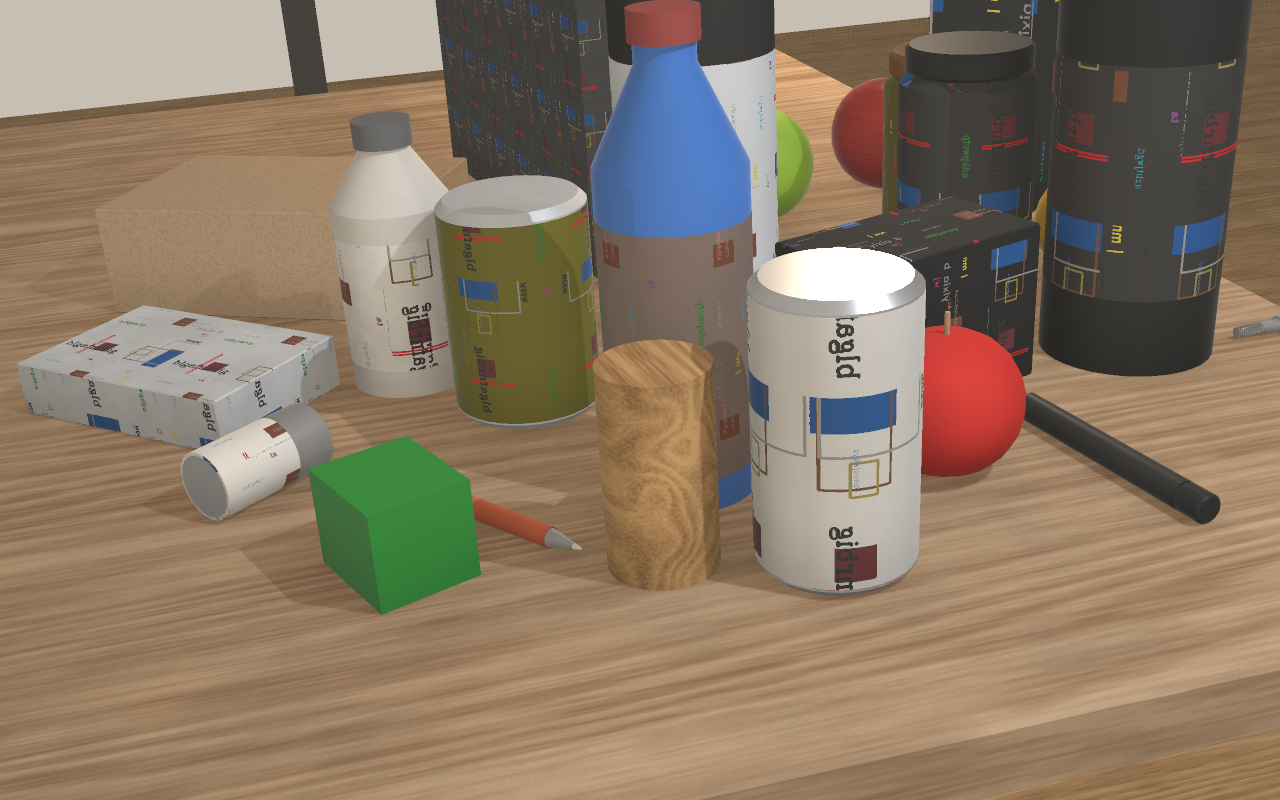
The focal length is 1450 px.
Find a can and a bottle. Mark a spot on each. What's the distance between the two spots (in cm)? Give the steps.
Can: pixel (519, 299), depth: about 68.0 cm
Bottle: pixel (391, 262), depth: about 72.4 cm
Gap in the image plane: about 7.1 cm
Depth gap = 72.4 - 68.0 = 4.4 cm
Distance = sqrt(gap in the image plane^2 + depth gap^2) = sqrt(7.1^2 + 4.4^2) = 8.4 cm
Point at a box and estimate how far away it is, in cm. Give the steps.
Location: (178, 375)
Edges: (35, 355), (313, 400)
Size in the image = sqrt((313 - 35)^2 + (400 - 355)^2) = 282 px
True size: about 15.0 cm
Distance from the camera = focal length * true size / size in the image = 1450 * 15.0 / 282 = 77.1 cm
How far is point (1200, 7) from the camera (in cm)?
65.2
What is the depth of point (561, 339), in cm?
69.5
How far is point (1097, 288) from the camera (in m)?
0.718
